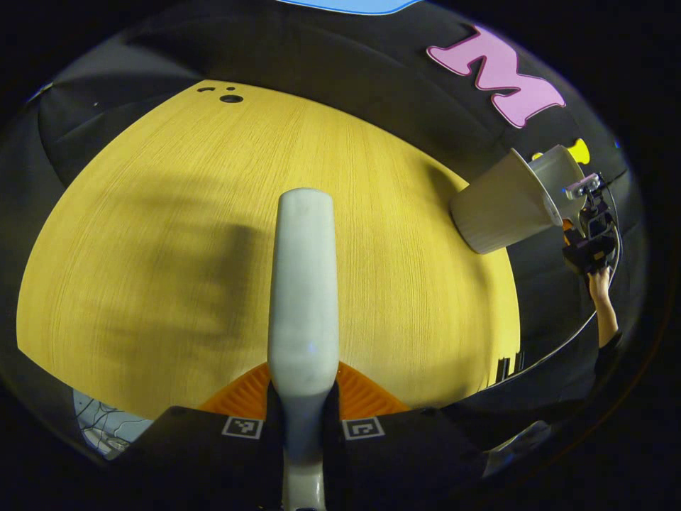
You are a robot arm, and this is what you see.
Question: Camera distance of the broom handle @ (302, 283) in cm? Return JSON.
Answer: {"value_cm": 11.9}

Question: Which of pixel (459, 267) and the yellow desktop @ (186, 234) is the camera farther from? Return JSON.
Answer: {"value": "pixel (459, 267)"}

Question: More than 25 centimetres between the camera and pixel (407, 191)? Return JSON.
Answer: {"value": true}

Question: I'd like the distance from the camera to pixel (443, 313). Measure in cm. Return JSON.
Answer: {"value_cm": 36.7}

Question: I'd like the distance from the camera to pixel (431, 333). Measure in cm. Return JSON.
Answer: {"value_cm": 33.3}

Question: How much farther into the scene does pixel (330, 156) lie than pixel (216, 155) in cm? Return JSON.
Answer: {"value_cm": 12.3}

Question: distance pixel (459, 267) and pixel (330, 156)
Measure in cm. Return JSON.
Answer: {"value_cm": 37.2}

